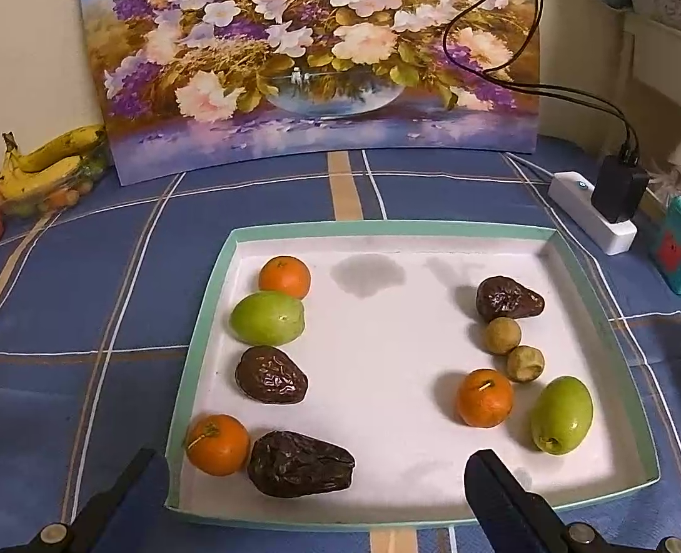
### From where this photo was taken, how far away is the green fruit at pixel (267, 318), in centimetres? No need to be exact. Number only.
24

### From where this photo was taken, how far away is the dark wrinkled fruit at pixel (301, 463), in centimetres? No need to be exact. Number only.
17

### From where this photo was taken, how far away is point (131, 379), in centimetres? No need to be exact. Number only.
24

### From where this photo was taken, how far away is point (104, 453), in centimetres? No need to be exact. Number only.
20

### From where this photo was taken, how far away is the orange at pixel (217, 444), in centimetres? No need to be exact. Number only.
18

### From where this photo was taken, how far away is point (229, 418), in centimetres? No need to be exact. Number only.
19

